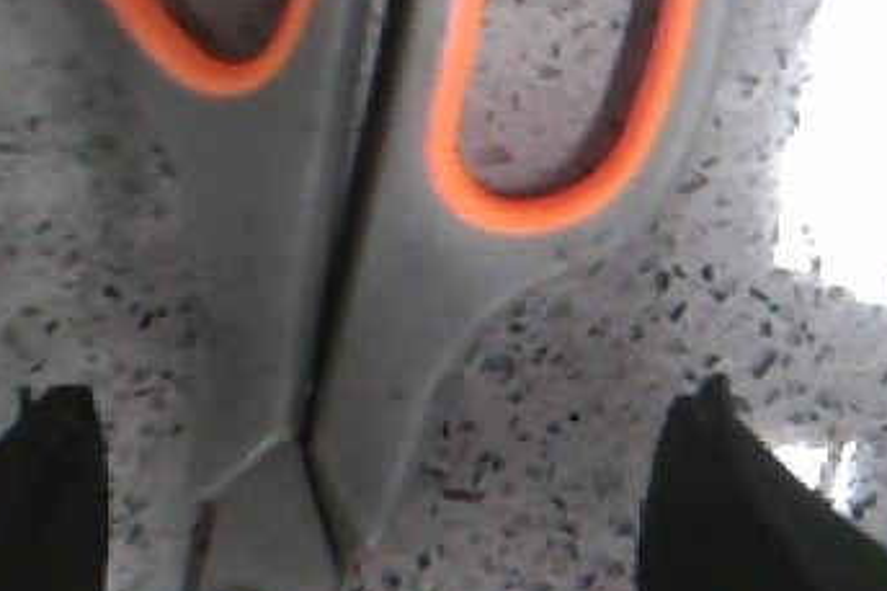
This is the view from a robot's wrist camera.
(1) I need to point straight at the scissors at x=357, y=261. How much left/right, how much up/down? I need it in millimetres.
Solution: 2 to the left, then 10 up
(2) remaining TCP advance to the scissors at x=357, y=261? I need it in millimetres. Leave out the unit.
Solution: 24
